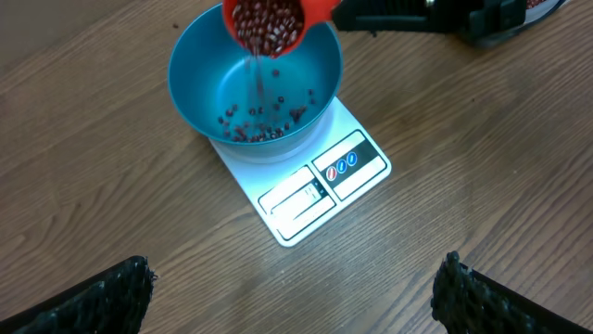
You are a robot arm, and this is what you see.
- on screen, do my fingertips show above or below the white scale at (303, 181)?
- below
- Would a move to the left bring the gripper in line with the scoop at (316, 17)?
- no
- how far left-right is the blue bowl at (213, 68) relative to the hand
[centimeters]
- 9.4 centimeters left
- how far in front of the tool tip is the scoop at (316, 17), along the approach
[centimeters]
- 17.1 centimeters
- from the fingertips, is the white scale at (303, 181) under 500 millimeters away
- yes
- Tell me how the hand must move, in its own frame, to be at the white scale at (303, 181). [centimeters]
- 0.7 centimeters right, then 8.7 centimeters down, then 22.0 centimeters forward
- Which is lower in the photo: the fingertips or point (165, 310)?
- point (165, 310)
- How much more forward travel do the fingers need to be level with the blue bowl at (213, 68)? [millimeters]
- 281 millimeters
